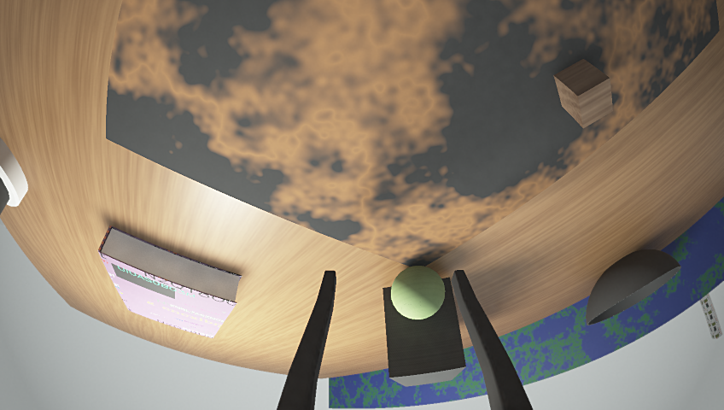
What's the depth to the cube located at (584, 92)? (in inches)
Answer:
3.2 in
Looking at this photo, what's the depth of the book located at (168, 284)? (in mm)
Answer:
187 mm
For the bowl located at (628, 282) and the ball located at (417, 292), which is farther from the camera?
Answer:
the bowl
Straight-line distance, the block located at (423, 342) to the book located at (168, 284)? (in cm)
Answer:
21.9 cm
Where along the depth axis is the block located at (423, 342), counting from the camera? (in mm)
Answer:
208 mm
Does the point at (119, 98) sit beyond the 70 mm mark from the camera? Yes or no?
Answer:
yes
